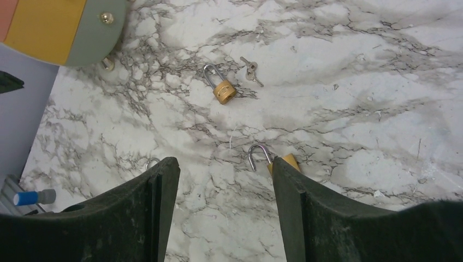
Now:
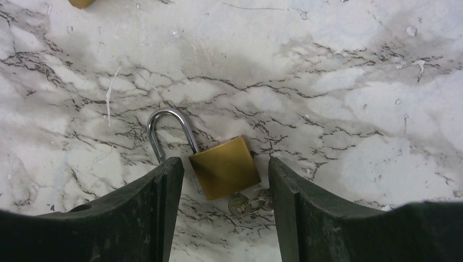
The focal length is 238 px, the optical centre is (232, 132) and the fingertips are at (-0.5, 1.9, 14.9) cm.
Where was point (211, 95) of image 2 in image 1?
[276, 136]
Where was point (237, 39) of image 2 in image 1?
[287, 110]
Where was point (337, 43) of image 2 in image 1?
[334, 107]
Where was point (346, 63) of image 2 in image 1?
[339, 115]
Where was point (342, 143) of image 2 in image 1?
[344, 155]
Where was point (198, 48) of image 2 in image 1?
[270, 115]
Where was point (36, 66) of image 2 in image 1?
[202, 129]
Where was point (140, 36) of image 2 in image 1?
[245, 113]
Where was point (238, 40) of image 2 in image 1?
[288, 111]
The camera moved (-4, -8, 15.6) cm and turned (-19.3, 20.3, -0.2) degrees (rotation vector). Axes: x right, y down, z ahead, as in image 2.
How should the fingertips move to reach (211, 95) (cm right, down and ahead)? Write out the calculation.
Match in image 1: (276, 136)
Lens distortion: small
Without the rotation = (276, 136) rotated by (19.3, -20.3, 0.2) degrees = (190, 52)
Disparity in y = 52 - 95 = -43 px
Pixels from centre = 52 - 132 = -80 px
Depth = (focal length * move down - pixels from centre * move ahead) / disparity = (238 * (-8) - (-80) * 15.6) / (-43) = (-1904 - (-1248)) / (-43) = -656 / (-43) = 15.3 cm
Right of the camera = (x - centre x) * depth / focal length = (211 - 232) * 15.3 / 238 = -1.4 cm
Down from the camera = (y - centre y) * depth / focal length = (95 - 132) * 15.3 / 238 = -2.4 cm
From the fingertips = (right, down, depth) - fingertips = (-1.4, -2.4, 15.3) - (-0.5, 1.9, 14.9) = (-0.9, -4.3, 0.4) cm
Between the fingers? no
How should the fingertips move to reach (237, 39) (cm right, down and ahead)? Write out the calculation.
Match in image 1: (287, 110)
Lens distortion: small
Without the rotation = (287, 110) rotated by (19.3, -20.3, 0.2) degrees = (202, 24)
Disparity in x = 202 - 237 = -35 px
Pixels from centre = 202 - 232 = -30 px
Depth = (focal length * move right - pixels from centre * move ahead) / disparity = (238 * (-4) - (-30) * 15.6) / (-35) = (-952 - (-468)) / (-35) = -484 / (-35) = 13.8 cm
Right of the camera = (x - centre x) * depth / focal length = (237 - 232) * 13.8 / 238 = 0.3 cm
Down from the camera = (y - centre y) * depth / focal length = (39 - 132) * 13.8 / 238 = -5.4 cm
From the fingertips = (right, down, depth) - fingertips = (0.3, -5.4, 13.8) - (-0.5, 1.9, 14.9) = (0.8, -7.3, -1.1) cm
Between the fingers? no
